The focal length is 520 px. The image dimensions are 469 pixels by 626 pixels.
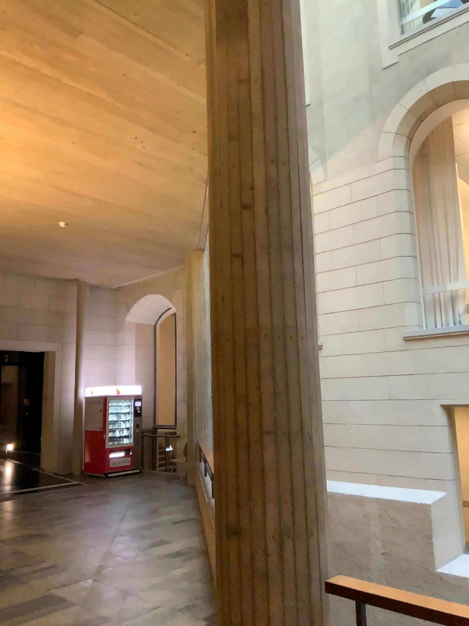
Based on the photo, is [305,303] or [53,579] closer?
[305,303]

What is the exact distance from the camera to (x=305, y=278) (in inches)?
98.8

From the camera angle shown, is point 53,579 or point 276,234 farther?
point 53,579

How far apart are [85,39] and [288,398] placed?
3.66 metres

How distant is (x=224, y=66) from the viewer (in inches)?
108

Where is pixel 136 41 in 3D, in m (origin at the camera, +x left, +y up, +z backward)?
(0.84, 2.29, -4.50)

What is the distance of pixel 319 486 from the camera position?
239 cm

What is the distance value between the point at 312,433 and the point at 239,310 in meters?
0.66

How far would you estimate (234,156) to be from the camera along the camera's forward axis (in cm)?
259

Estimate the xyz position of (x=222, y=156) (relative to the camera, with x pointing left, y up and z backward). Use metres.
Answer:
(0.06, 0.77, -2.68)

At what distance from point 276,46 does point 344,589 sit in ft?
8.37

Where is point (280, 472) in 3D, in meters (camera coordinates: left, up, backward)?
(-0.21, -0.73, -2.29)

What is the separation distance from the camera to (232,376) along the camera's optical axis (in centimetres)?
242

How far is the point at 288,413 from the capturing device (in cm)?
233

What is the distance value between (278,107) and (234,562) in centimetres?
215

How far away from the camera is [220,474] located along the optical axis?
7.88ft

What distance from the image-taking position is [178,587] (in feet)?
15.1

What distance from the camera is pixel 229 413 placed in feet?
7.86

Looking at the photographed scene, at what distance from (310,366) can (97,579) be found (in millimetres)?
3555

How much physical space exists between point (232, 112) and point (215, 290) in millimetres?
923
